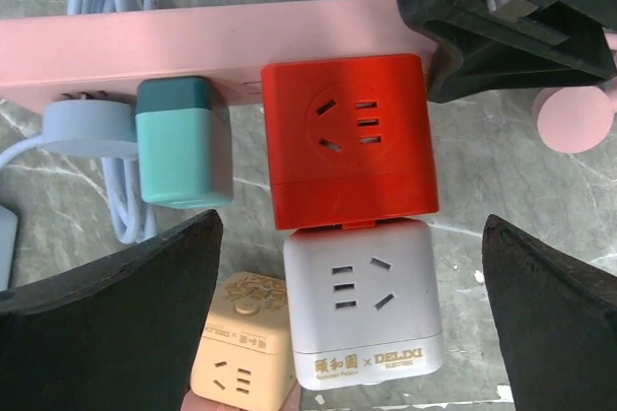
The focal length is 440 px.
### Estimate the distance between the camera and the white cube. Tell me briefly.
Approximately 15.9 centimetres.

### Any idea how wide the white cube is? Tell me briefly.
Maybe 5.5 centimetres.

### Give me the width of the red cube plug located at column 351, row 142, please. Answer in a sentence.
I'd estimate 5.8 centimetres.

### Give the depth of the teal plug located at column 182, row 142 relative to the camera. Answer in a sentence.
The teal plug located at column 182, row 142 sits about 15.4 centimetres away.

